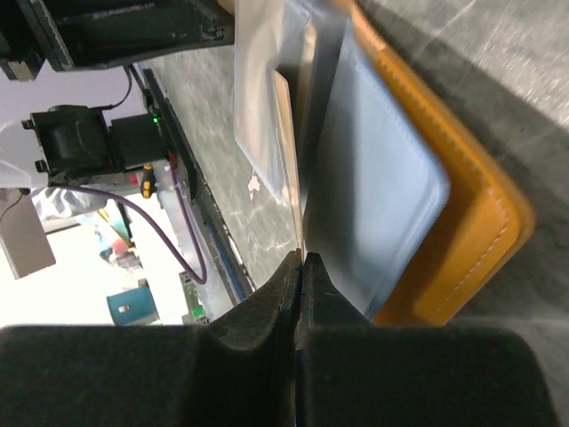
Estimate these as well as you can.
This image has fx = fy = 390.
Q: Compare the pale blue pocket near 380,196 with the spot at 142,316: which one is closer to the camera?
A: pale blue pocket near 380,196
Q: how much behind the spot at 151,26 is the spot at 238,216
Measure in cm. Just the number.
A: 14.5
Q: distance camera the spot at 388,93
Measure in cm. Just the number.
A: 9.8
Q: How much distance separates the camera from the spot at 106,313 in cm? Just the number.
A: 291.8
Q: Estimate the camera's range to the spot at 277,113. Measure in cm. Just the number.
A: 15.1
